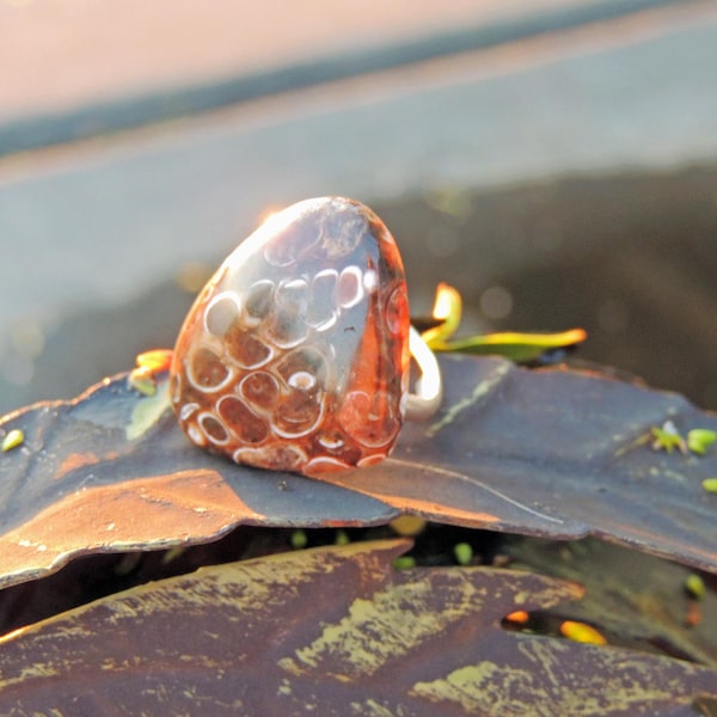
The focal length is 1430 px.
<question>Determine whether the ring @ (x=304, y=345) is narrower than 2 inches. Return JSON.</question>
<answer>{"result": true}</answer>
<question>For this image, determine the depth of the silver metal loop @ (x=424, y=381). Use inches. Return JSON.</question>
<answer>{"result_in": 6.6}</answer>
